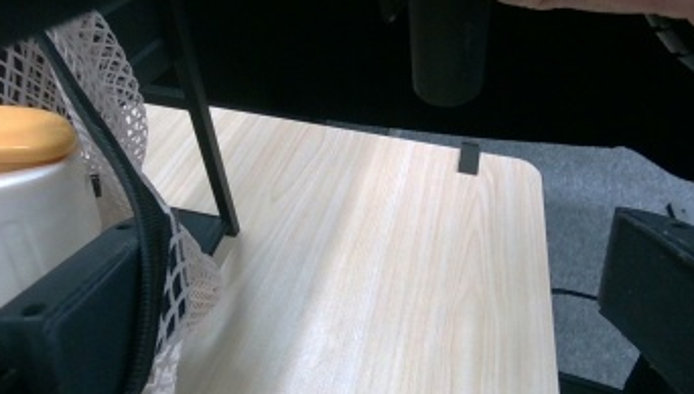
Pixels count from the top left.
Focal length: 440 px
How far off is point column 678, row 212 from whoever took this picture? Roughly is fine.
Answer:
51 inches
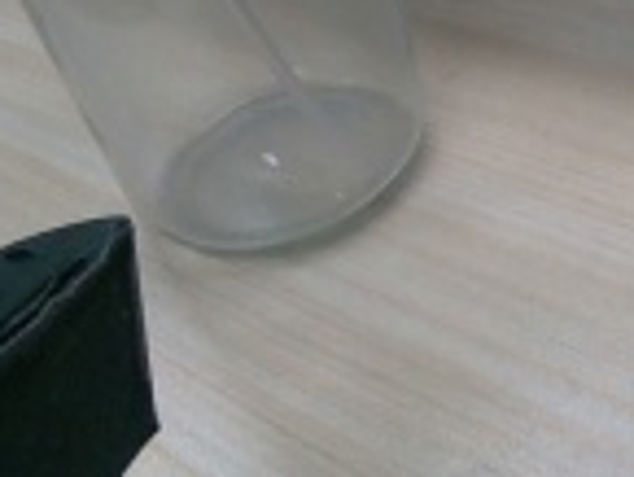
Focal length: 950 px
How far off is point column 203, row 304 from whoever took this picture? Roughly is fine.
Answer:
7 inches
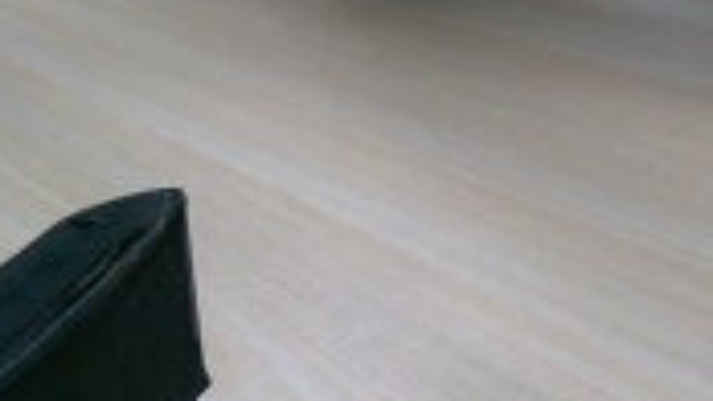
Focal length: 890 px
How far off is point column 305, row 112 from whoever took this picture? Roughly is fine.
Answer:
10 inches
